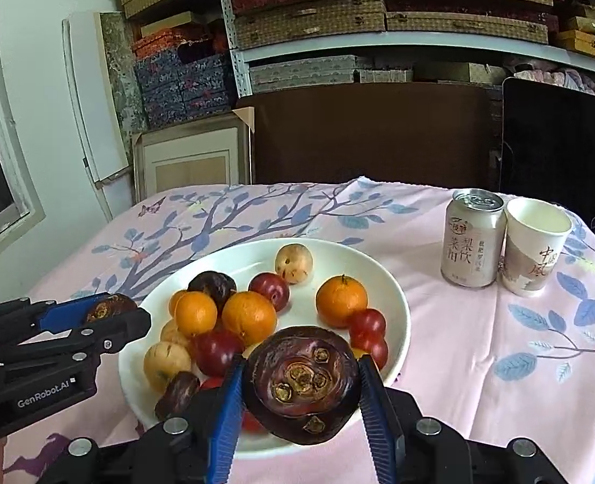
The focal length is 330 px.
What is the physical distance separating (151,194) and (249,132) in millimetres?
579

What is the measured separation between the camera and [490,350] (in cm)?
23.3

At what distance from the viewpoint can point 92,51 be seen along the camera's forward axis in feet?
3.586

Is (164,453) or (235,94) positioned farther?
(235,94)

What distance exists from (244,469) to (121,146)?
1576mm

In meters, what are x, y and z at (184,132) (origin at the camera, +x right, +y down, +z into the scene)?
(-0.467, -0.464, 1.271)

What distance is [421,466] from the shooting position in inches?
2.36

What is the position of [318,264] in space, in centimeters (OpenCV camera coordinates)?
(2.2, 2.3, 35.1)

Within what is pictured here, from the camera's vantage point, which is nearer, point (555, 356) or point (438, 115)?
point (555, 356)

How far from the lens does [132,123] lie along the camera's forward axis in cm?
141.6

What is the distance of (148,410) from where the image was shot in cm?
20.3

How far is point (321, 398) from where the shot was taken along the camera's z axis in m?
0.096

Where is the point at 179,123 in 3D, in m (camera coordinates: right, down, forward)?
(-0.499, -0.513, 1.288)

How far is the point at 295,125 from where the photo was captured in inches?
44.34

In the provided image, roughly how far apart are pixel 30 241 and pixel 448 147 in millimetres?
1589

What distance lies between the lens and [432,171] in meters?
1.000

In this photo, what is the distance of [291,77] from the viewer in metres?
1.106

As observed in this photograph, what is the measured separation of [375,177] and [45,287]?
0.989 meters

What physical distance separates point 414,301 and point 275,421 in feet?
0.801

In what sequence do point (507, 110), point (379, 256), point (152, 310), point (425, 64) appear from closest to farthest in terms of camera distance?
point (152, 310) < point (379, 256) < point (507, 110) < point (425, 64)

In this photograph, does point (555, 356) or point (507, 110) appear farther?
point (507, 110)

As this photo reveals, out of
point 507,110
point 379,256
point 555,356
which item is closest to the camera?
point 555,356

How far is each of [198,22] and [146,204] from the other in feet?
3.964
